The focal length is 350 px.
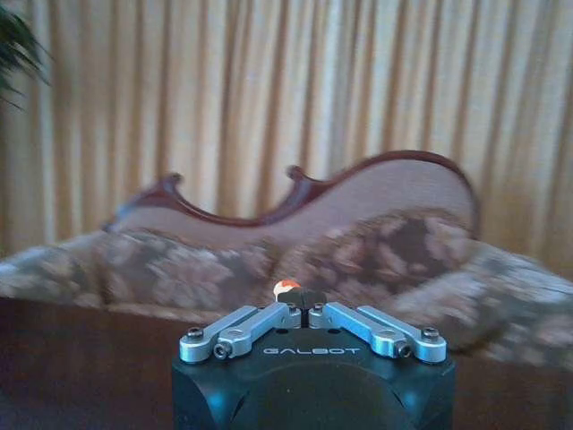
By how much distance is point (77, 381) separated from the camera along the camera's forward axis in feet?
0.993

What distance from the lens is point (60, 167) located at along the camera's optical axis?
2198 millimetres

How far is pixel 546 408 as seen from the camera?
0.320 meters

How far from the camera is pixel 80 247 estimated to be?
4.582 ft

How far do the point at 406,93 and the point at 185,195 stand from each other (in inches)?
56.45

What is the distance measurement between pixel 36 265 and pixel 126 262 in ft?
0.950

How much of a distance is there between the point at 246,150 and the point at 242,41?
0.619 meters

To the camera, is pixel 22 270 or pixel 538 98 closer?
pixel 22 270

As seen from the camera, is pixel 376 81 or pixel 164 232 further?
pixel 376 81

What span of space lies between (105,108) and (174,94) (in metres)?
0.443

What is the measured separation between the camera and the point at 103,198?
2.228 meters

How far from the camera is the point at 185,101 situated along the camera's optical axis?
2085 mm

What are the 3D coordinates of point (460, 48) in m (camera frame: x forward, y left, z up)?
(1.910, -0.978, 0.926)

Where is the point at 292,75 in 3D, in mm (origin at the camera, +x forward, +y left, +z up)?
(1994, -56, 807)

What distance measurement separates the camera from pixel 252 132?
6.805ft

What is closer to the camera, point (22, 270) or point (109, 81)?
point (22, 270)

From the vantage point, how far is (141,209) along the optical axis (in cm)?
161.3

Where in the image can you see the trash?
(286, 288)
